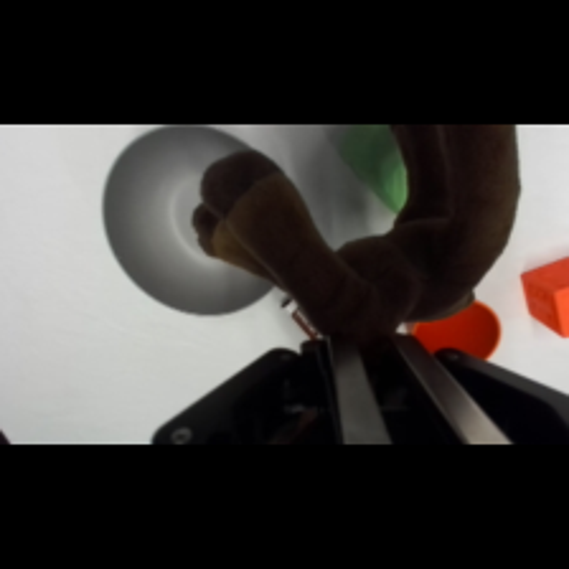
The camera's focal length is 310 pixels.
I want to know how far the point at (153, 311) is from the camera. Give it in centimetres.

37.9

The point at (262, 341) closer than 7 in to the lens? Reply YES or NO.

NO

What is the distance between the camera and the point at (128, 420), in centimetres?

44.7

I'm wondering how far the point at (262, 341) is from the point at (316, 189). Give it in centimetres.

19.3

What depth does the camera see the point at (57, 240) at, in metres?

0.353

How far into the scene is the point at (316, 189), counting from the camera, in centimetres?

31.5

